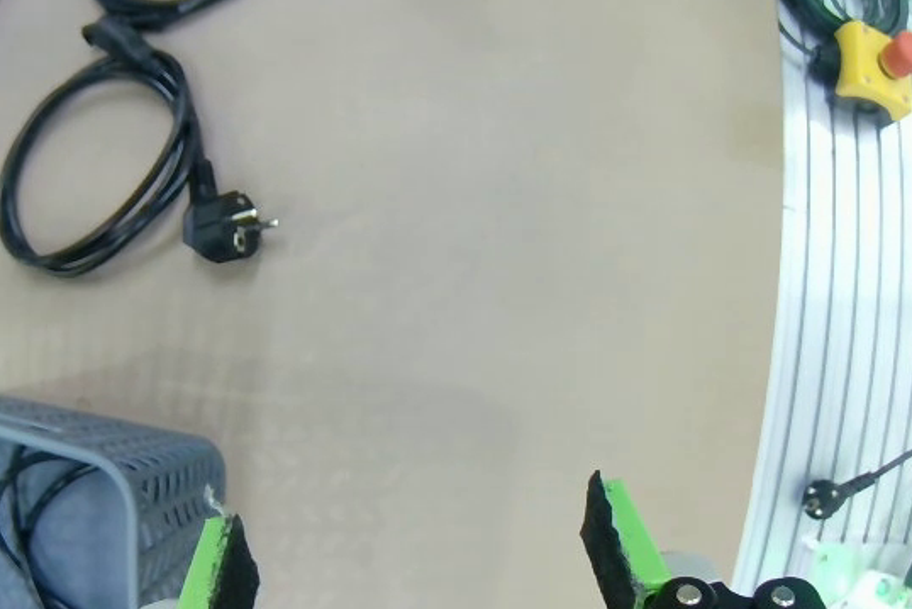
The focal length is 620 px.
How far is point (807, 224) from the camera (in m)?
0.465
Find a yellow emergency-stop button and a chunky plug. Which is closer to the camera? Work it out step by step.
Yellow emergency-stop button: at (872, 60), depth: about 40.6 cm
Chunky plug: at (219, 229), depth: about 30.8 cm
Compare the depths: 30.8 < 40.6
Answer: chunky plug
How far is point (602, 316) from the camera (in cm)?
33.0
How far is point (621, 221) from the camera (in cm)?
33.0
